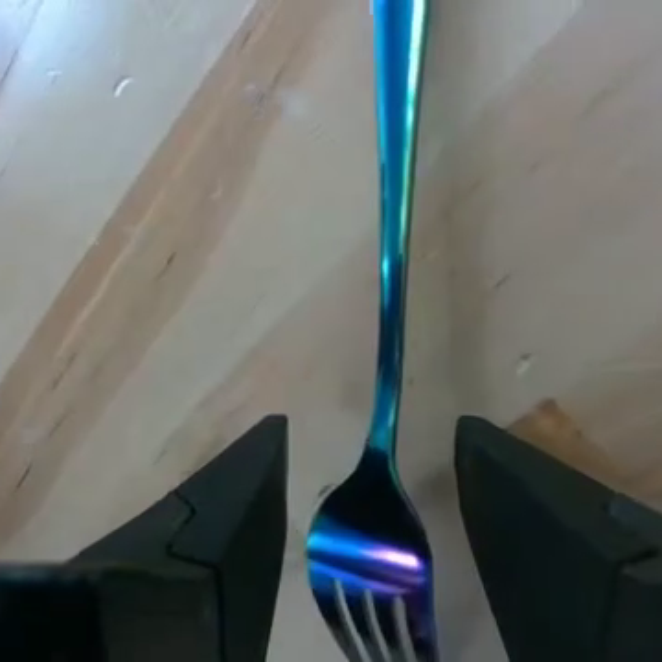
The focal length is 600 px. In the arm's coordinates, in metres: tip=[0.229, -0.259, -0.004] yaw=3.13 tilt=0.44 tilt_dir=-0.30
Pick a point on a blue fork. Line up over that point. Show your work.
Blue fork: pixel (370, 559)
Where the gripper would land: (378, 436)
Offset right in the image: about 0.001 m
Offset up in the image: about -0.023 m
Image right, in the arm's axes = (cos(yaw), sin(yaw)) = (cos(3.13), sin(3.13)) = (-1.000, 0.012)
Image up, in the arm's axes = (-sin(yaw), cos(yaw)) = (-0.012, -1.000)
Move = offset right * image right + offset up * image up = 0.001 * (-1.000, 0.012) + (-0.023) * (-0.012, -1.000) = (-0.001, 0.023) m
New position = tip + move = (0.229, -0.259) + (-0.001, 0.023) = (0.228, -0.236) m
Distance to move = sqrt((-0.001)^2 + 0.023^2) = 0.023 m
Lined up to begin with (within 0.02 m)? 0.023 >= 0.02, so no
